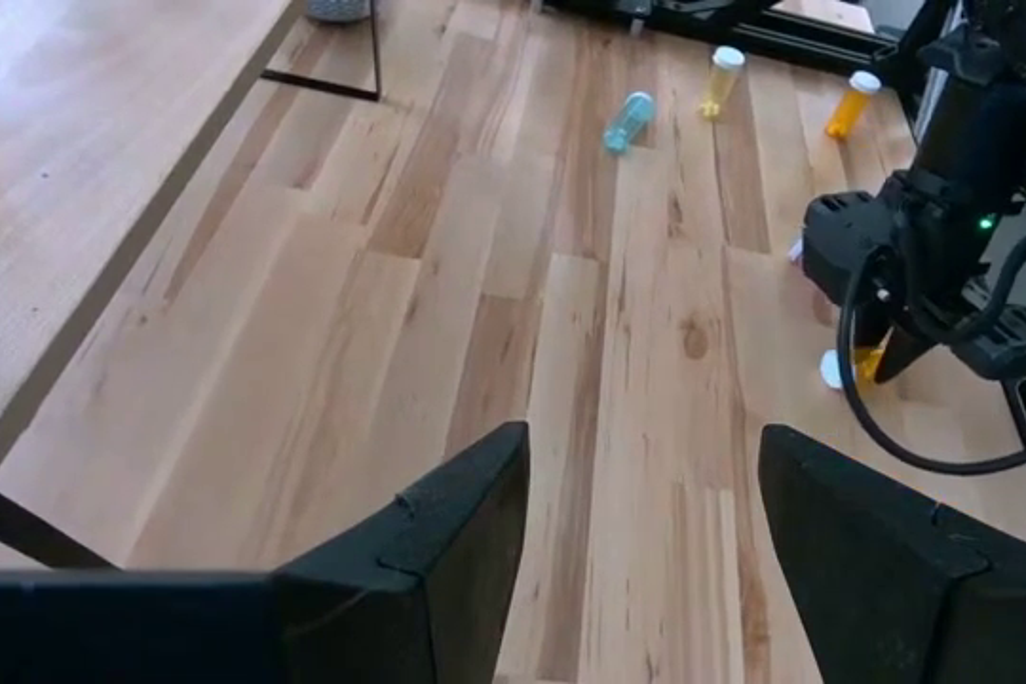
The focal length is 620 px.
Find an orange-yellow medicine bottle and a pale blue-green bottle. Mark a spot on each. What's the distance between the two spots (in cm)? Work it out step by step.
Orange-yellow medicine bottle: pixel (865, 84), depth ≈ 56.9 cm
Pale blue-green bottle: pixel (637, 113), depth ≈ 53.2 cm
Offset across the image ≈ 21.9 cm
Depth offset = 56.9 − 53.2 = 3.7 cm
Straight-line distance = √(offset across the image² + depth offset²) = √(21.9² + 3.7²) = 22.2 cm
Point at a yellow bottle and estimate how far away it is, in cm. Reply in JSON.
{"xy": [730, 57], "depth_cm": 54.0}
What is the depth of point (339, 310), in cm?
38.9
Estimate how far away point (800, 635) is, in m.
0.344
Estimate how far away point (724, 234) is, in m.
0.500
